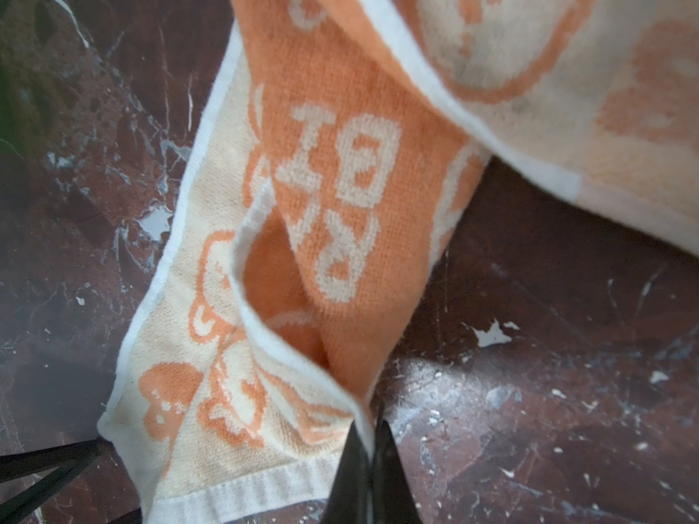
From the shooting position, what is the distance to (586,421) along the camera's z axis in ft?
0.33

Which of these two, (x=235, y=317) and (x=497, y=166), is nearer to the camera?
(x=497, y=166)

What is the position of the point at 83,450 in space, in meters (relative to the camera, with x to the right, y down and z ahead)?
(-0.169, 0.113, 0.197)

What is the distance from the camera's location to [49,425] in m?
0.22

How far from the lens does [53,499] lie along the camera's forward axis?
237mm

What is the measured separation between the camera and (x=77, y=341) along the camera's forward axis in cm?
18.7

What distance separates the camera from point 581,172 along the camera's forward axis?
8.1 cm

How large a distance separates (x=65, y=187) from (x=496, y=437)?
0.24 metres

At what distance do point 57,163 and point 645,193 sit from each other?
9.84 inches

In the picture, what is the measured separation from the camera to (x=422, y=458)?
0.12 meters

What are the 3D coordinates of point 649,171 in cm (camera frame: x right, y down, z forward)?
(8.2, -2.3, 7.6)

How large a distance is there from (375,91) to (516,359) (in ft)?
0.32

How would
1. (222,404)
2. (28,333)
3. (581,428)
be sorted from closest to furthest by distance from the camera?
(581,428) < (222,404) < (28,333)

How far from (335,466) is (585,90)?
14.8 cm

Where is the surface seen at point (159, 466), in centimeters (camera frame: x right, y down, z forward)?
(-10.8, 10.9, 17.4)

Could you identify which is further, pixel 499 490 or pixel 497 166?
pixel 499 490

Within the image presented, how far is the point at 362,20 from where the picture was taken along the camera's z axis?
7.6 cm

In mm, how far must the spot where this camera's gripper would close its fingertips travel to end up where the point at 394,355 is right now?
33

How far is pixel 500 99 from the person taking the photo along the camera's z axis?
0.08 metres

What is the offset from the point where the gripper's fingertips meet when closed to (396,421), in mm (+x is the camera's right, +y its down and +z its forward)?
(16, 13, 32)

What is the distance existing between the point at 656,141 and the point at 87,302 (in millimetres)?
258

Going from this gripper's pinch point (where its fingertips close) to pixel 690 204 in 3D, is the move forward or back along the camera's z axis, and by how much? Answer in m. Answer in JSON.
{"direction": "back", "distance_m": 0.019}

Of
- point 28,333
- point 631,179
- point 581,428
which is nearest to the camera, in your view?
point 631,179

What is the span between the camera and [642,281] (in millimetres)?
87

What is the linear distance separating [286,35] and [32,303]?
0.23 metres

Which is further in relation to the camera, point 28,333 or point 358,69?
point 28,333

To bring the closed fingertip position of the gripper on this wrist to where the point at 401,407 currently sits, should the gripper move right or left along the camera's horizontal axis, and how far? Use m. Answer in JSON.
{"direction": "right", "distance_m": 0.018}
